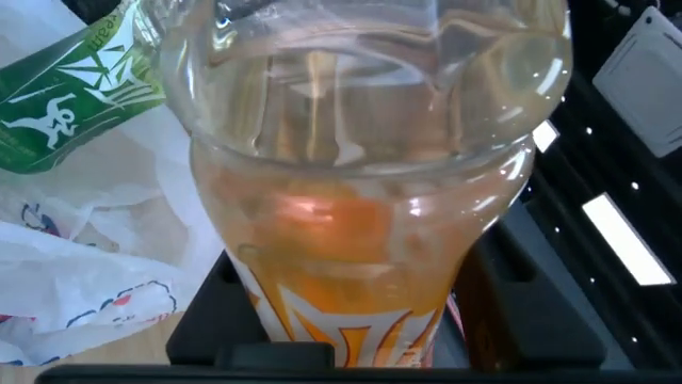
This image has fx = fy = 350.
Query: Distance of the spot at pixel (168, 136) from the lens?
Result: 13 inches.
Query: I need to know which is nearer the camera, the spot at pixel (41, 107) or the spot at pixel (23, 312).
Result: The spot at pixel (23, 312).
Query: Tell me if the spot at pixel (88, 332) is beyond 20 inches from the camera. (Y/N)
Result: N.
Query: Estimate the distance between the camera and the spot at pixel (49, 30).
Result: 10 inches.
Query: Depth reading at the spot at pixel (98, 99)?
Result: 8 inches.
